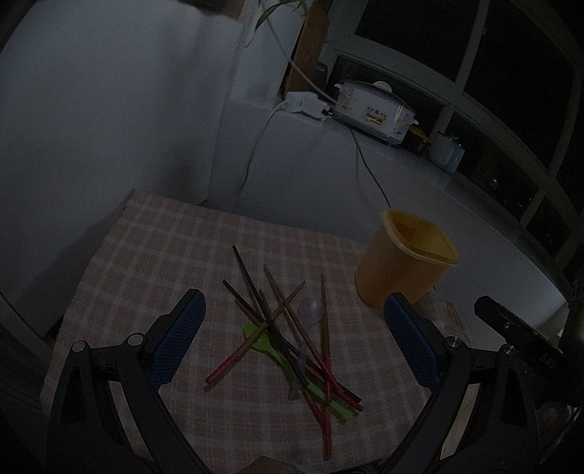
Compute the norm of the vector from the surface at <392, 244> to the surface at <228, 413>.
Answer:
28.8 cm.
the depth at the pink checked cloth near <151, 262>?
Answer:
28.5 cm.
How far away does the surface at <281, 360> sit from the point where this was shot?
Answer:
24.2 cm.
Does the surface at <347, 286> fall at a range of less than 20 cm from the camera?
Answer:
No.
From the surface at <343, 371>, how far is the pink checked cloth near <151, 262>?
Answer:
30.5 cm.
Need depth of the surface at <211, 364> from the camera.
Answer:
21.7 cm.
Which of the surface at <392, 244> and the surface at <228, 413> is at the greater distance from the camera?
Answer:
The surface at <392, 244>.
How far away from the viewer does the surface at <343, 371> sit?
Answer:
25.7 cm.
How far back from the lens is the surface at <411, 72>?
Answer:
79.6 cm.
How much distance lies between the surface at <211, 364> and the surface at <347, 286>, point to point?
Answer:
25.7 cm.
